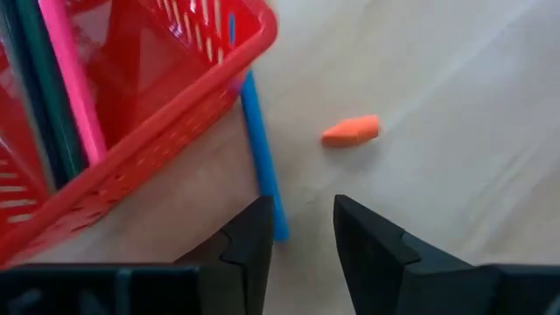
Q1. Relative to the gripper, how far over to the left or right is the probable crayon (centimetres)? No need to be exact.
A1. Probably 2 cm to the right.

Q2. How far left/right must the TCP travel to sit in line with the blue pencil (centimetres)? No need to be exact.
A2. My estimate is 2 cm to the left.

Q3. Can you tell how far the blue pencil is from the camera (centimetres)? No need to be exact.
A3. Roughly 12 cm.

Q4. In the robot's wrist image, does the tool tip move up or down to aim at the blue pencil?
A4. Camera frame says up.

Q5. From the fingertips, how far forward (along the gripper axis) is the probable crayon (centimetres)? No need to be exact.
A5. The probable crayon: 3 cm.

